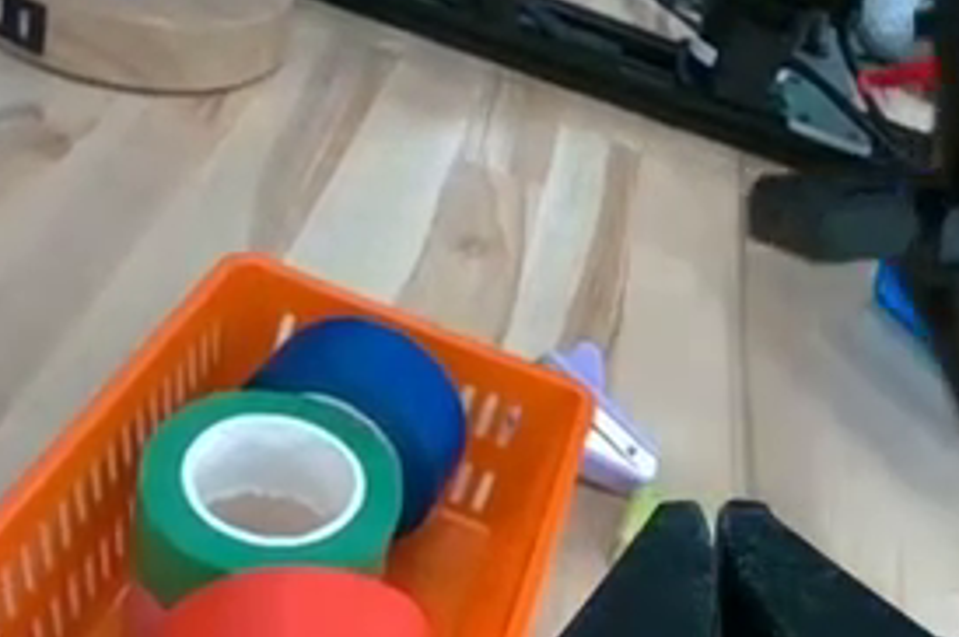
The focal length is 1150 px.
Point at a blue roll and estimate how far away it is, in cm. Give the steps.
Location: (365, 397)
Opposite edges: (301, 329), (452, 480)
Span in the image = √((452 − 301)² + (480 − 329)²) = 214 px
Actual span ≈ 5.7 cm
Depth = focal length × actual span / span in the image = 1150 × 5.7 / 214 = 30.6 cm
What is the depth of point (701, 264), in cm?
52.1
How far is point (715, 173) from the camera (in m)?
0.598
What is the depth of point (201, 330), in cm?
30.7
